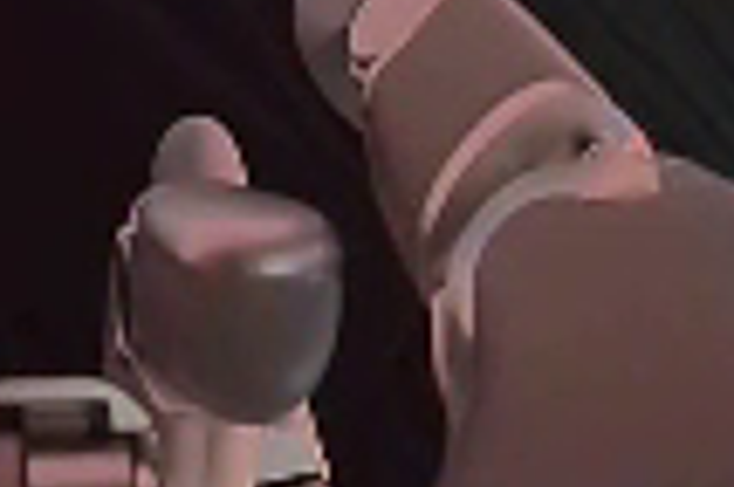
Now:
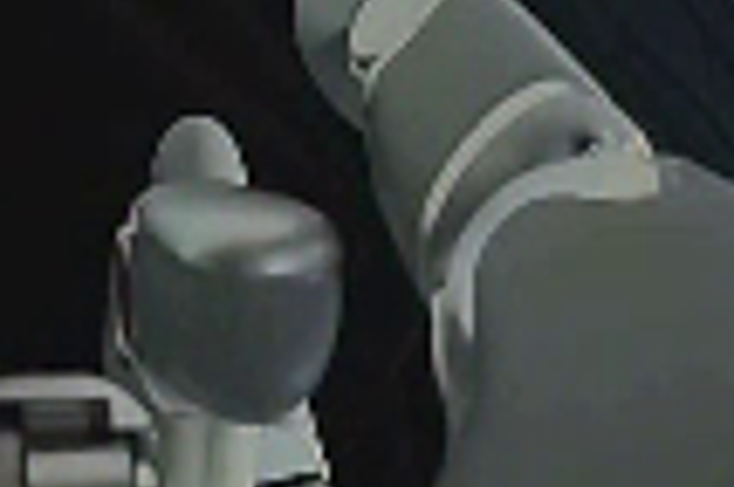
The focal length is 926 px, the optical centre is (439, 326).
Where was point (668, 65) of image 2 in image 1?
[663, 64]
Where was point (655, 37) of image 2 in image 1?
[645, 29]
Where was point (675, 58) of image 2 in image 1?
[666, 49]
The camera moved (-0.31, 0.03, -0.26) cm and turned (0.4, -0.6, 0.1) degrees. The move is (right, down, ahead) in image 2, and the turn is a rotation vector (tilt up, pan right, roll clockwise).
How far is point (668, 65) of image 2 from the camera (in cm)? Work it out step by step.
In image 1: (663, 64)
Lens distortion: too large to triangulate
Estimated depth ≈ 185.5 cm
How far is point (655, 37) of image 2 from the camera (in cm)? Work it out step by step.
In image 1: (645, 29)
Lens distortion: too large to triangulate
Estimated depth ≈ 186.1 cm
